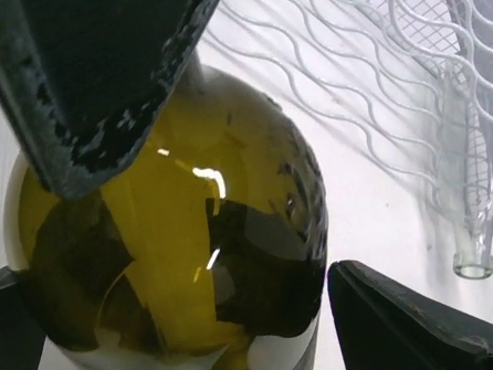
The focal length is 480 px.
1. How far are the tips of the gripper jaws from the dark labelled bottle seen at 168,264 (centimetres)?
About 6.2 centimetres straight-line.
